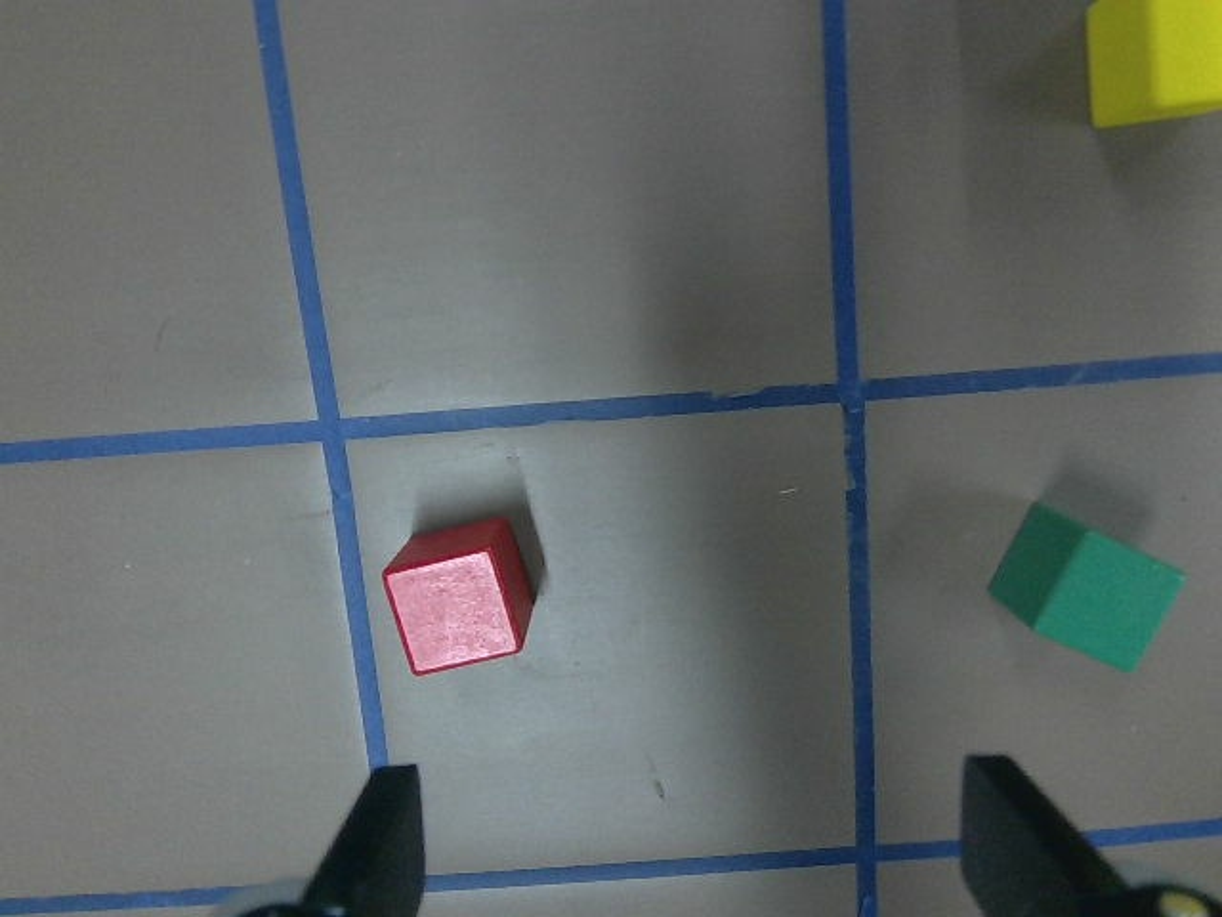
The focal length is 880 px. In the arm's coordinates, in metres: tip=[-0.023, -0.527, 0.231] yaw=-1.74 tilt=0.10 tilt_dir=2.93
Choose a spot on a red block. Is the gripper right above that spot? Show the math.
Red block: at (461, 593)
Where the gripper would land: (646, 480)
Error right in the picture ≈ -0.077 m
Error up in the picture ≈ -0.037 m
Picture right, in the arm's axes = (cos(yaw), sin(yaw)) = (cos(-1.74), sin(-1.74)) = (-0.168, -0.986)
Picture up, in the arm's axes = (-sin(yaw), cos(yaw)) = (0.986, -0.168)
Move = error right * picture right + error up * picture up = -0.077 * (-0.168, -0.986) + (-0.037) * (0.986, -0.168) = (-0.024, 0.082) m
New position = tip + move = (-0.023, -0.527) + (-0.024, 0.082) = (-0.047, -0.445) m
Length of the move = sqrt((-0.024)^2 + 0.082^2) = 0.085 m
Lined up (within 0.02 m)? 0.085 >= 0.02, so no
